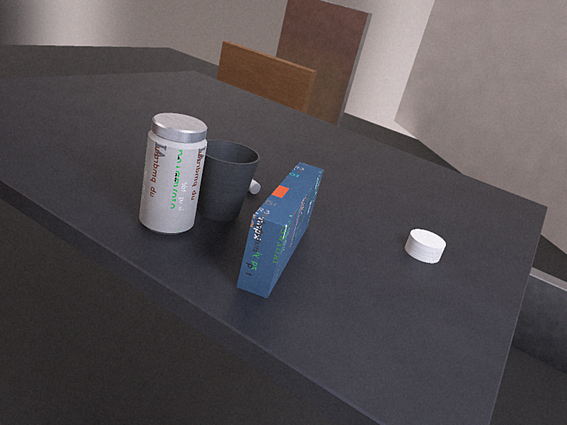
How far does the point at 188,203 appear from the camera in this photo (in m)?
0.56

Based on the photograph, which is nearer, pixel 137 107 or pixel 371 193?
pixel 371 193

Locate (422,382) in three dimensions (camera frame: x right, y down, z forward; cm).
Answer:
(13.0, 16.0, 44.9)

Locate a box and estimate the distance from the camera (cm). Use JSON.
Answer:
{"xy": [278, 229], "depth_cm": 47.3}

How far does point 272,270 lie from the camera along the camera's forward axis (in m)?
0.49

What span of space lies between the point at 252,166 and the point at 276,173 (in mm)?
233

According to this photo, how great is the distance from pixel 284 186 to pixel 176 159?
12.6cm

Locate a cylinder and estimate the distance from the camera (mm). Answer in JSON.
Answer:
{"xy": [424, 246], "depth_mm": 658}

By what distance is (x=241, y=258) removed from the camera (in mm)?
567

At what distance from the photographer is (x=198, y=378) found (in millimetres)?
1505

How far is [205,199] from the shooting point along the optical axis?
0.62 metres

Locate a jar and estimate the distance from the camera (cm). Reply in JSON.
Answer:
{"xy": [172, 173], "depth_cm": 53.5}

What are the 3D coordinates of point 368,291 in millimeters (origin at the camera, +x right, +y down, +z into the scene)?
(101, 94, 567)

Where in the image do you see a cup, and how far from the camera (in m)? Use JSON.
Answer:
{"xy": [225, 179], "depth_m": 0.599}

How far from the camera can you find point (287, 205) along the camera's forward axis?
0.51m

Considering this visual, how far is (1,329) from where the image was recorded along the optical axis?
1502mm

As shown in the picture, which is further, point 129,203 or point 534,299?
point 534,299

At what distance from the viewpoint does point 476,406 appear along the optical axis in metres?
0.44

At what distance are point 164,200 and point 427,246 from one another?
357 mm

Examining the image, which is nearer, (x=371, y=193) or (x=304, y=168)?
(x=304, y=168)

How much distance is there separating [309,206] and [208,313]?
209 mm
